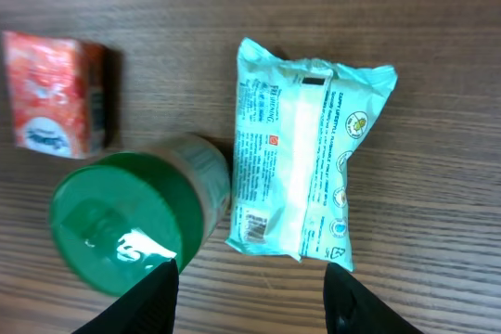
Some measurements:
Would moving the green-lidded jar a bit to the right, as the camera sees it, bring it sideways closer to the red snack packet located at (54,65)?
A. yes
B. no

B.

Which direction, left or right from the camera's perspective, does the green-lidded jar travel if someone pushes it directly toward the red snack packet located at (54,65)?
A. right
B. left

B.

